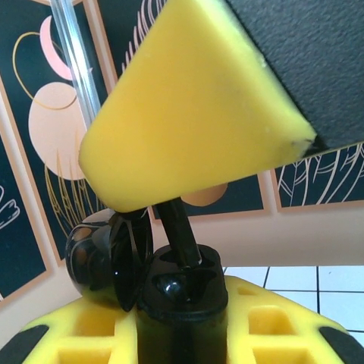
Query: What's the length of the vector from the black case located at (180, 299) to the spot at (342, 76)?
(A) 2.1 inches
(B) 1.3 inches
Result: A
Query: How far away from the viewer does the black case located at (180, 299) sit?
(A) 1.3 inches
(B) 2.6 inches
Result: B
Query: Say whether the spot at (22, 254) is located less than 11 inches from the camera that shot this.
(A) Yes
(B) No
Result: B
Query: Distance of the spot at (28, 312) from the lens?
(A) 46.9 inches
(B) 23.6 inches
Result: B
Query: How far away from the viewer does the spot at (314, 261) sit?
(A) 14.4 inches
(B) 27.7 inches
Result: B
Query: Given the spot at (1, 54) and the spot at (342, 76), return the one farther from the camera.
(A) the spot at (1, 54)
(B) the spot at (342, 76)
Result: A
